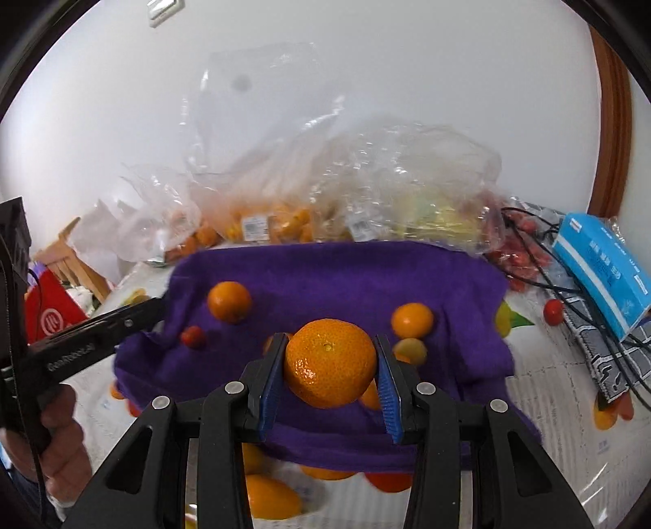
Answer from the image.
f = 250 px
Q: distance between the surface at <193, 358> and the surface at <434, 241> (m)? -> My estimate is 0.277 m.
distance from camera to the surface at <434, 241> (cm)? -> Around 25.1 cm.
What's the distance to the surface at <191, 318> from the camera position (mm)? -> It's about 257 mm away.
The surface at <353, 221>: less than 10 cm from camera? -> Nope
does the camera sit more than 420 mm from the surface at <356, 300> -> Nope
